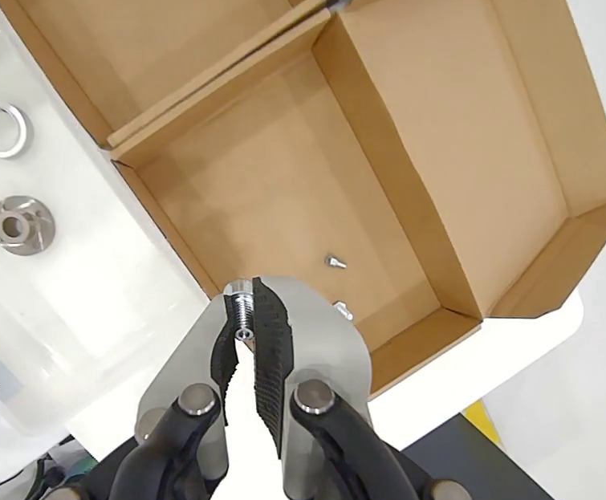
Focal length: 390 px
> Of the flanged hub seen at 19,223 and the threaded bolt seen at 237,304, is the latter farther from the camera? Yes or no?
no
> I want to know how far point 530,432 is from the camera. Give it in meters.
1.485 meters
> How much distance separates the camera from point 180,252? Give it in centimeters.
33.4 centimeters
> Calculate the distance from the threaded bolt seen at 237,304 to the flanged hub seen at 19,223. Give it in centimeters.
32.8 centimeters
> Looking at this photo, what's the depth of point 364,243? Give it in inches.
16.6 inches
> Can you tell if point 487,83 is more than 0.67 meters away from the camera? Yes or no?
no
